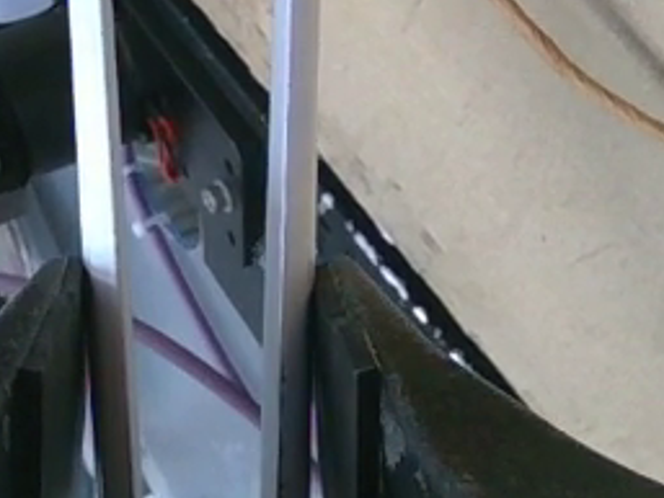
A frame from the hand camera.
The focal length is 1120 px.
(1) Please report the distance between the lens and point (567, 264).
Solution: around 259 millimeters
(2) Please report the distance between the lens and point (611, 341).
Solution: around 256 millimeters
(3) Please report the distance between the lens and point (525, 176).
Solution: around 257 millimeters
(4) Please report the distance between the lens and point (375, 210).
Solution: around 339 millimeters
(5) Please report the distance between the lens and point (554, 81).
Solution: around 233 millimeters
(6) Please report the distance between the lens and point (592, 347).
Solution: around 265 millimeters
